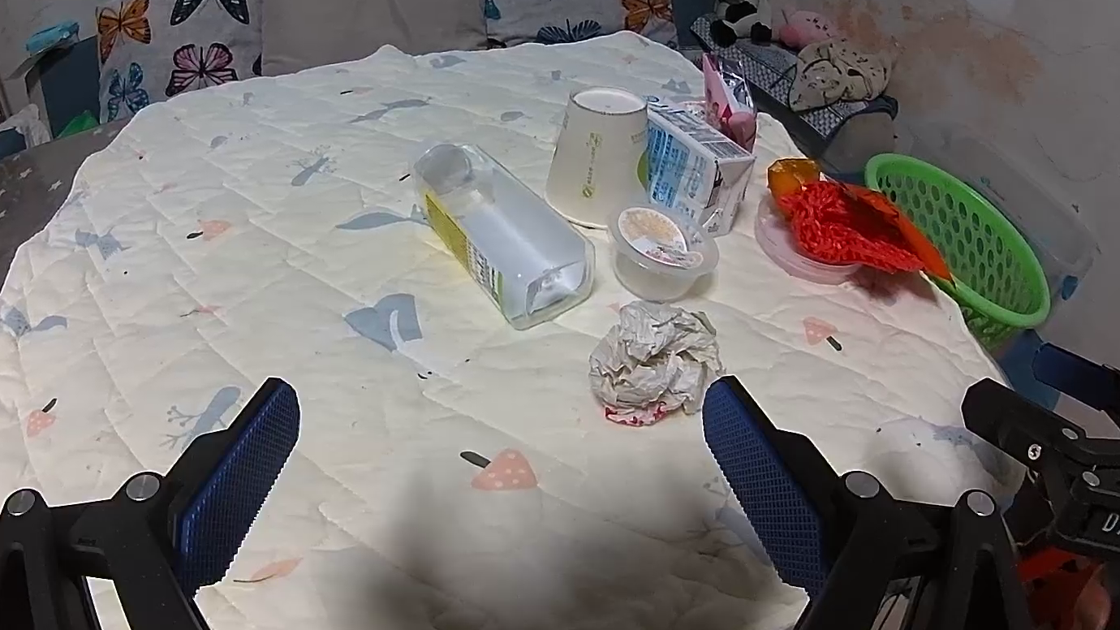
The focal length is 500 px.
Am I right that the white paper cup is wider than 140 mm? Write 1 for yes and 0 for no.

0

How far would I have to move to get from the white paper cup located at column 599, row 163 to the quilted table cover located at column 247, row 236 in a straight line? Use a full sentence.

The segment joining the white paper cup located at column 599, row 163 and the quilted table cover located at column 247, row 236 has a length of 259 mm.

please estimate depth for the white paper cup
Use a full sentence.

The camera's distance to the white paper cup comes out to 313 mm.

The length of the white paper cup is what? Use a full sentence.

Tip to tip, the white paper cup measures about 97 mm.

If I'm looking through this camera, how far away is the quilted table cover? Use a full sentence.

The distance between the lens and the quilted table cover is 343 mm.

